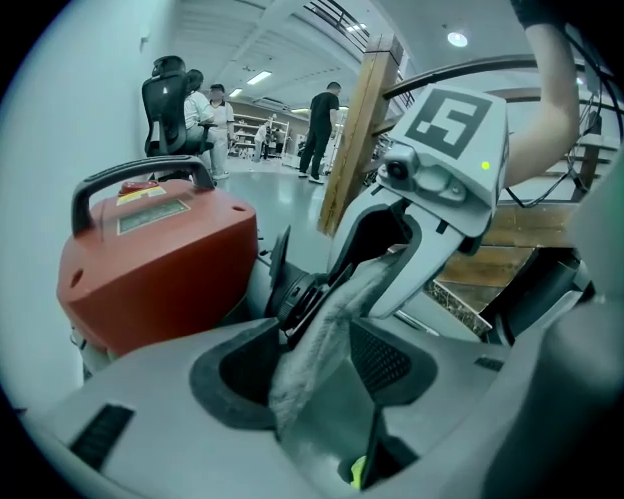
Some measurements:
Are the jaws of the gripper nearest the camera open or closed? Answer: They look open
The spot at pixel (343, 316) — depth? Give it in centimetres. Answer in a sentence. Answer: I'd estimate 11 cm.
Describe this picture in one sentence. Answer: A fisheye view shows grey gripper jaws around a pale, fabric-like item, with a red device with a black handle to the left, a second gripper-like device with a black and white marker to the right, and several people in a bright room behind.
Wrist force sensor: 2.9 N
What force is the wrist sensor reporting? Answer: The wrist sensor is reporting 2.9 N.
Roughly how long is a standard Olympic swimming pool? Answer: An Olympic swimming pool is 50 metres long.
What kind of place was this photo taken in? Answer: A bright indoor workspace or lab
